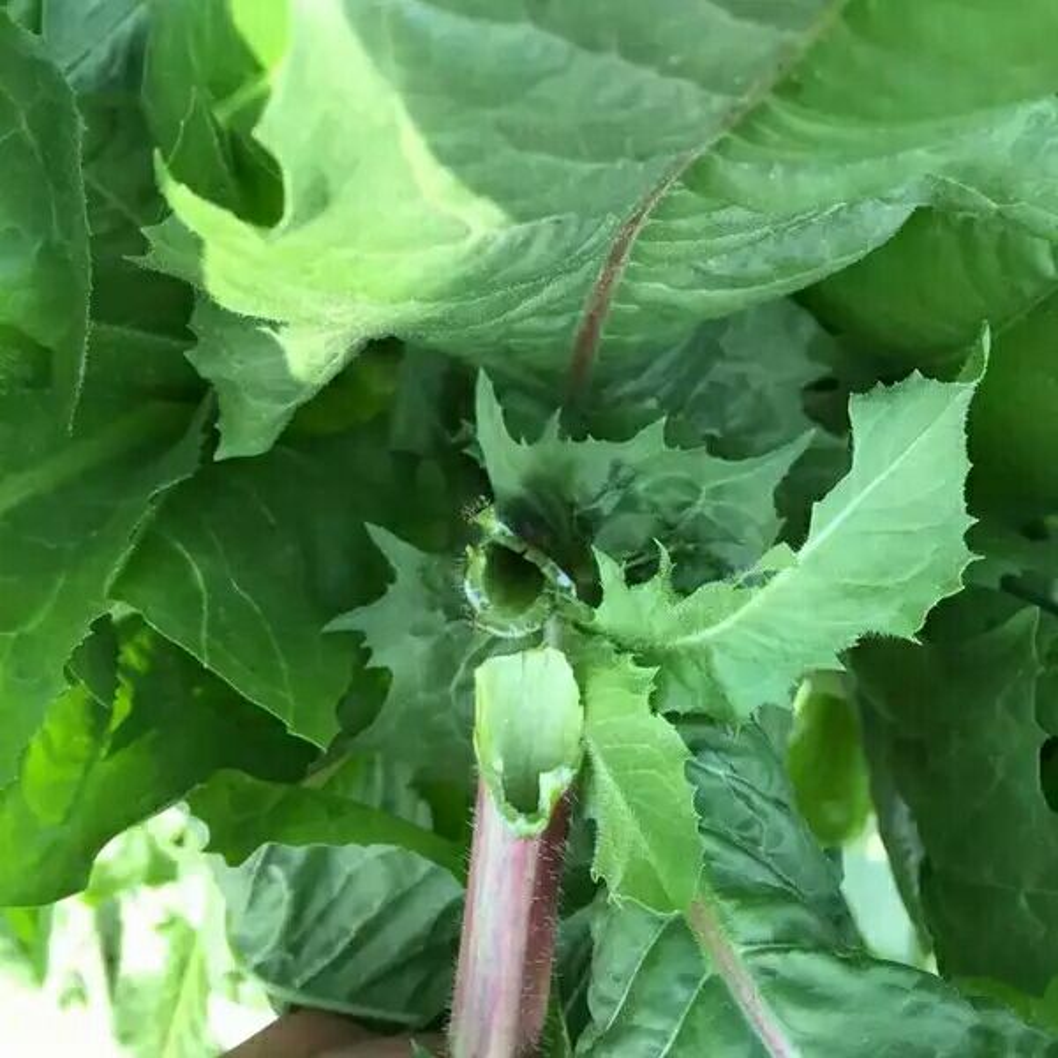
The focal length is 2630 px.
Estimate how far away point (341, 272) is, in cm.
40.0
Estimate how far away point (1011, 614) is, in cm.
56.7
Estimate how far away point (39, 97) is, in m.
0.455
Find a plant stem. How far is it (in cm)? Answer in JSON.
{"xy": [506, 937], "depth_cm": 45.8}
